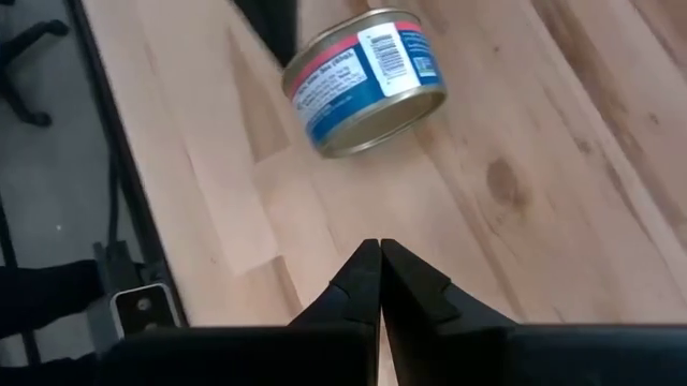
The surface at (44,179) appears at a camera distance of 150.6 cm.
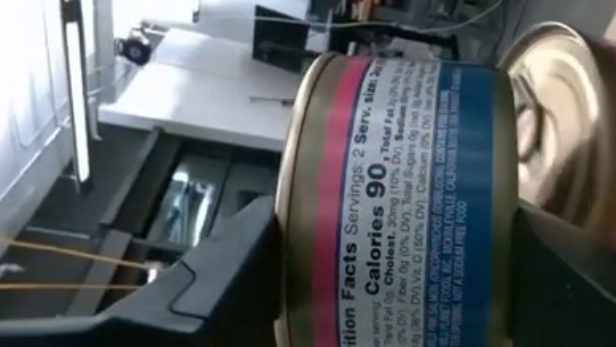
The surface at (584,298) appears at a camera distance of 6.7 cm.
